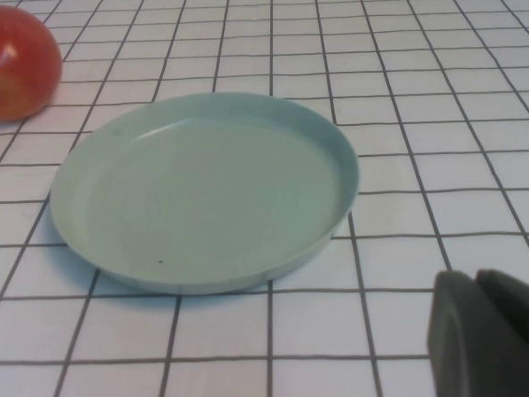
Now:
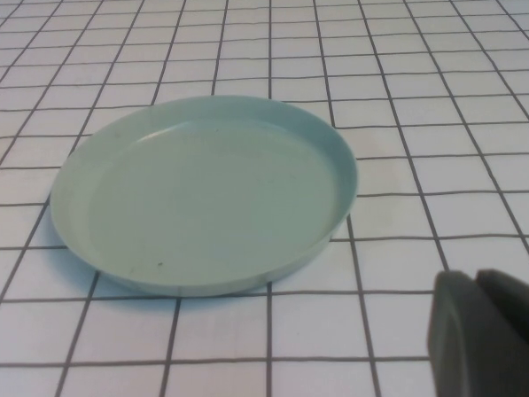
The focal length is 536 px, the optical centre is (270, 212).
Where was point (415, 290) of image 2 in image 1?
[416, 288]
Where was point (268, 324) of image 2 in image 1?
[268, 322]
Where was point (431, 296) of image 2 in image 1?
[431, 294]
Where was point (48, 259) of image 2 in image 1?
[48, 256]
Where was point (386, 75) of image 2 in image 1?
[388, 72]
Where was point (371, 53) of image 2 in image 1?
[373, 50]
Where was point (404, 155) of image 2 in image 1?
[406, 152]
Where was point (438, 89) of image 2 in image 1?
[440, 86]
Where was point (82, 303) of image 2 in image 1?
[83, 301]
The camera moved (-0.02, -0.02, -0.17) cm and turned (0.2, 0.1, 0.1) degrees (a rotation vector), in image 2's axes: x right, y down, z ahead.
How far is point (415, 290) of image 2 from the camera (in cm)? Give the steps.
In image 1: (416, 288)
Lens distortion: small
With the camera's turn undone = (416, 288) rotated by (-0.2, -0.1, -0.1) degrees = (415, 290)
Disparity in x = 415 - 415 = 0 px, too small to triangulate
Estimated depth ≈ 28.9 cm
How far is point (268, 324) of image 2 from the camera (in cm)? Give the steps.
In image 1: (268, 322)
Lens distortion: small
With the camera's turn undone = (268, 322) rotated by (-0.2, -0.1, -0.1) degrees = (267, 324)
Disparity in x = 267 - 268 = -1 px, too small to triangulate
Estimated depth ≈ 27.6 cm
